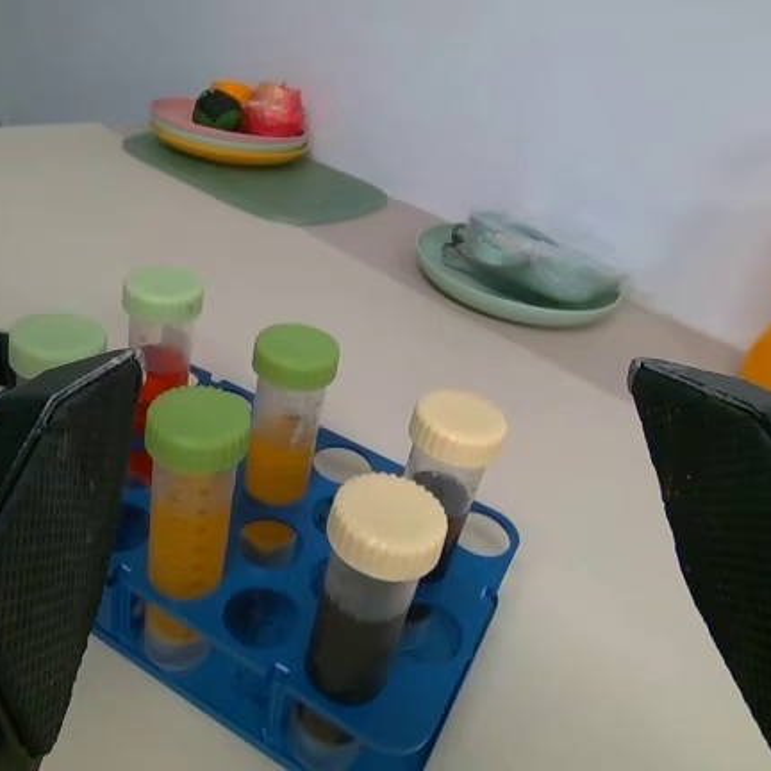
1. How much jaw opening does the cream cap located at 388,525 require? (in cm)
about 3.3 centimeters
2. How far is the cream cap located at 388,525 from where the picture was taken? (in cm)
about 20.5 centimeters
